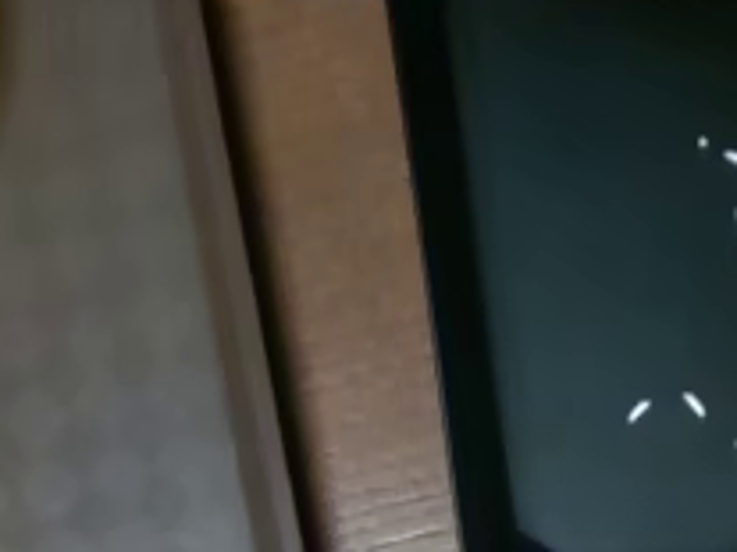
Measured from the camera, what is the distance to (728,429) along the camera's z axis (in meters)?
0.263

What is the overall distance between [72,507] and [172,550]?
0.087 ft

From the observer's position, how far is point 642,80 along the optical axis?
0.270 metres

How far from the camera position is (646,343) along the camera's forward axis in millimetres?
267

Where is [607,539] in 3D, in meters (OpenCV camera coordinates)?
(0.057, 0.063, 0.267)

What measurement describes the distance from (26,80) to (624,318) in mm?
155

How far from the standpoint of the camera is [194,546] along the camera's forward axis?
0.283 meters

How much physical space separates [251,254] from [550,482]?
0.090 m

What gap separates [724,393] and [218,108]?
0.453 feet

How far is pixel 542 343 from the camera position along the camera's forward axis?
0.890 feet

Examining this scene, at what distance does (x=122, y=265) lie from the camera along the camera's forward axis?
288 mm

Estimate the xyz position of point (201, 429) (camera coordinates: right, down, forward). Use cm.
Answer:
(-4.0, 3.7, 28.3)

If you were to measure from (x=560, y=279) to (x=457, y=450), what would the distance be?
0.051 metres

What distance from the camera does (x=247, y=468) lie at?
28.1 centimetres

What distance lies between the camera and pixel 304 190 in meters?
0.283

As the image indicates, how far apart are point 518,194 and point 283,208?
56 mm

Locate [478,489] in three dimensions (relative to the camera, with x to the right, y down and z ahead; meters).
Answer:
(0.026, 0.049, 0.262)

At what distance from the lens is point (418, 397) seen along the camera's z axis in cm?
27.7
